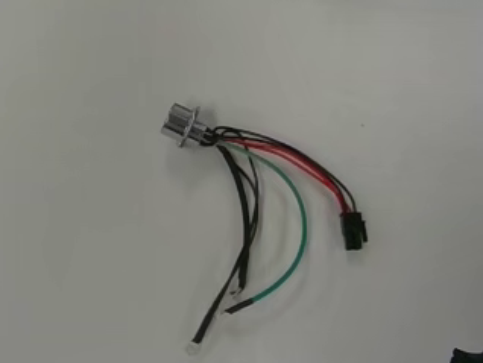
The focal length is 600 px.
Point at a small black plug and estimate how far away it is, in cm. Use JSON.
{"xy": [353, 230], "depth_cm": 41.7}
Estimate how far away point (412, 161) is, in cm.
44.6
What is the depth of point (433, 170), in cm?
44.0
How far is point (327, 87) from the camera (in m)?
0.484
